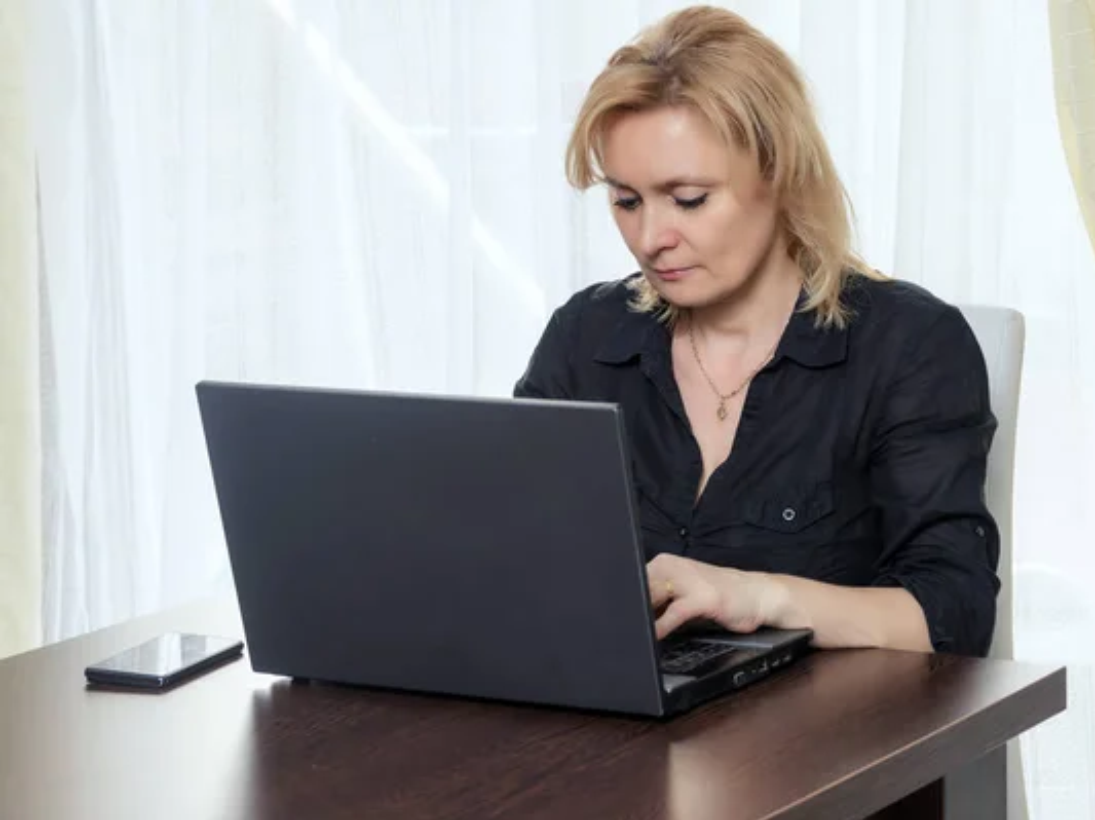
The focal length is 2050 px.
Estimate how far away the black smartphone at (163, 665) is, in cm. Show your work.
Edge pixels: (84, 675), (243, 646)
True size across the line of sight ~ 14.2 cm
Size in pixels = sqrt((243 - 84)**2 + (675 - 646)**2) = 162 px
Distance from the camera = focal length * true size / size in pixels = 2050 * 14.2 / 162 = 179.7 cm
